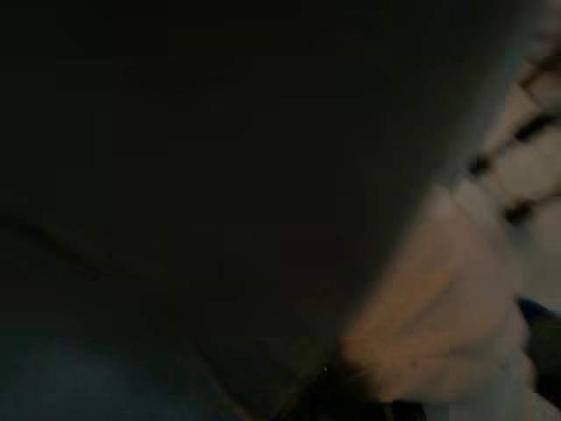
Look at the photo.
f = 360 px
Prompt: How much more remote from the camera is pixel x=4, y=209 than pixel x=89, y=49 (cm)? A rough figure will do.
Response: 3 cm

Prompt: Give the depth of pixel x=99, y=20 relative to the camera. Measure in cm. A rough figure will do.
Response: 9 cm

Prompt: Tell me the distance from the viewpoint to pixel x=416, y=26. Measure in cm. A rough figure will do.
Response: 12 cm

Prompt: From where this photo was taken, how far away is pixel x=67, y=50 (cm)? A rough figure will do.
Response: 9 cm

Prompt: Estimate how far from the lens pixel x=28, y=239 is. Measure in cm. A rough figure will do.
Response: 11 cm

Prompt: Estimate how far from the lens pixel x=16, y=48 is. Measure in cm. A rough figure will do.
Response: 9 cm

